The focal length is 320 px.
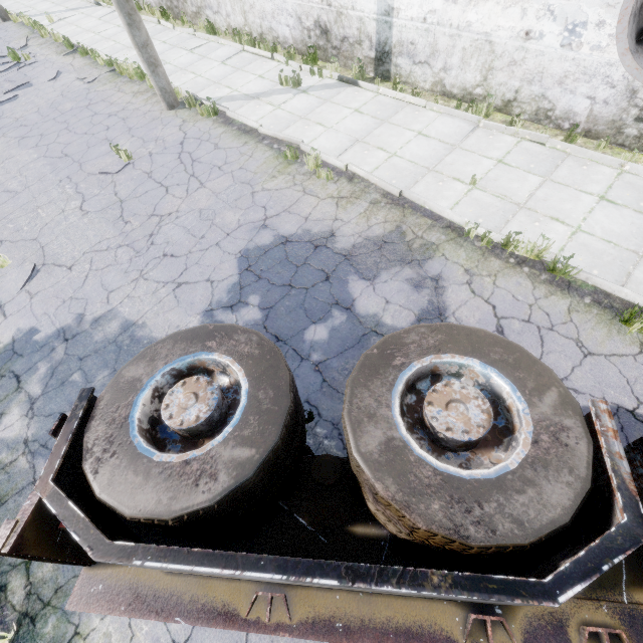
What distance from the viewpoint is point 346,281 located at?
567cm

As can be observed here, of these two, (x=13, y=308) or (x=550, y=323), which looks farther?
(x=13, y=308)

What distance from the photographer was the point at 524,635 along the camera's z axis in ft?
5.35

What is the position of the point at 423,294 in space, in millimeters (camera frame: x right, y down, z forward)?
(1699, -443, 5355)

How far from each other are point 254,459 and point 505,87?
9450mm

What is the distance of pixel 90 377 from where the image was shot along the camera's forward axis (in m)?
5.26

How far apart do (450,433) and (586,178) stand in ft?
24.0

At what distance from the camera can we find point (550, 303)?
16.4 feet

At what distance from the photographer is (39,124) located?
1024 centimetres

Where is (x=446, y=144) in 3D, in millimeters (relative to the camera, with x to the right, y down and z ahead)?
(2866, -4063, 7367)

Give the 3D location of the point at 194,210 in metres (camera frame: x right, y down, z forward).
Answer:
(-2.83, -2.47, 7.16)

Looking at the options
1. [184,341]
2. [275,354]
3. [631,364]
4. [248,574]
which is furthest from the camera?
[631,364]

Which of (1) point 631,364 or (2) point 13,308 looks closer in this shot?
(1) point 631,364

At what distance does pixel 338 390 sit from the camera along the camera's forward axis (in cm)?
468

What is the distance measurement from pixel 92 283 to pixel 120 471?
5.96 meters

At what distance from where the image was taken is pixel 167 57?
1188cm

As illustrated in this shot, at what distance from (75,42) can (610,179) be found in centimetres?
1989

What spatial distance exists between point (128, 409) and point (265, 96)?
1032cm

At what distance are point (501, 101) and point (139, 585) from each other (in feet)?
33.8

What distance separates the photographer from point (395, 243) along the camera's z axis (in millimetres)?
6000

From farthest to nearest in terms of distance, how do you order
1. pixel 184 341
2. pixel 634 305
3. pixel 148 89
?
pixel 148 89, pixel 634 305, pixel 184 341

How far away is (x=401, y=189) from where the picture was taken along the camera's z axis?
675 centimetres

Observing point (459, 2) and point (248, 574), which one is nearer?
point (248, 574)
